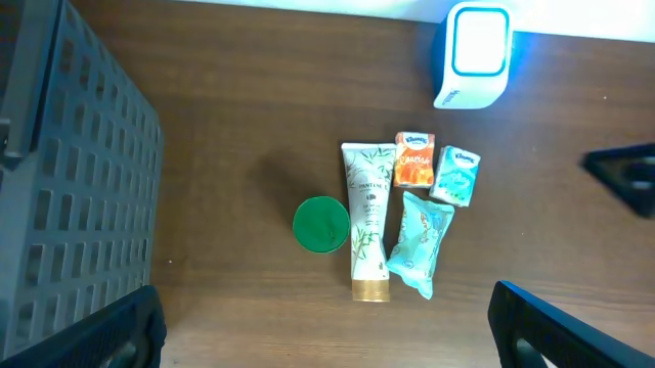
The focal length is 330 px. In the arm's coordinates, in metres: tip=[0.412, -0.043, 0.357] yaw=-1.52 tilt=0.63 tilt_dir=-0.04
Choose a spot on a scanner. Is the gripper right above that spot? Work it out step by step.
Scanner: at (471, 54)
Spot straight below the gripper: (310, 255)
Error right in the picture ≈ 0.206 m
Error up in the picture ≈ 0.264 m
Picture right, in the arm's axes = (cos(yaw), sin(yaw)) = (cos(-1.52), sin(-1.52)) = (0.051, -0.999)
Picture up, in the arm's axes = (-sin(yaw), cos(yaw)) = (0.999, 0.051)
Move = error right · picture right + error up · picture up = 0.206 · (0.051, -0.999) + 0.264 · (0.999, 0.051) = (0.274, -0.192) m
Goal = tip + move = (0.412, -0.043) + (0.274, -0.192) = (0.686, -0.235) m
Distance to move = √(0.274² + (-0.192)²) = 0.335 m
Lined up (within 0.02 m)? 0.335 ≥ 0.02, so no
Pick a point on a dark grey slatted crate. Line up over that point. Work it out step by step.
Dark grey slatted crate: at (61, 194)
Spot straight below the gripper: (310, 255)
Error right in the picture ≈ -0.188 m
Error up in the picture ≈ 0.050 m
Picture right, in the arm's axes = (cos(yaw), sin(yaw)) = (cos(-1.52), sin(-1.52)) = (0.051, -0.999)
Picture up, in the arm's axes = (-sin(yaw), cos(yaw)) = (0.999, 0.051)
Move = error right · picture right + error up · picture up = -0.188 · (0.051, -0.999) + 0.050 · (0.999, 0.051) = (0.040, 0.190) m
Goal = tip + move = (0.412, -0.043) + (0.040, 0.190) = (0.452, 0.147) m
Distance to move = √(0.040² + 0.190²) = 0.194 m
Lined up before the move (within 0.02 m)? 0.194 ≥ 0.02, so no
